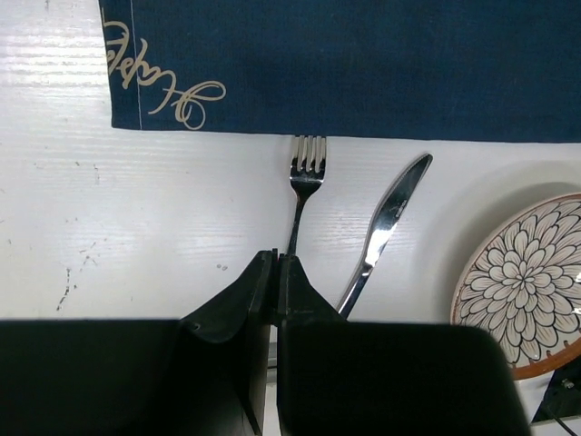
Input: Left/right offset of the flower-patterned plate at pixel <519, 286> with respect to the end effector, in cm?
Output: right: 24.2 cm
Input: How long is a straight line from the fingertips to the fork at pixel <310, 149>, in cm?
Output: 14.6 cm
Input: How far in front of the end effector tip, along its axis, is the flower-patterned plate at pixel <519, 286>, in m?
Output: 0.100 m
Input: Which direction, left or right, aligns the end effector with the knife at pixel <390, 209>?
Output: right
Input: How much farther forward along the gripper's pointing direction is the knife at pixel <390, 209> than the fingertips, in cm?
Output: 12.3 cm
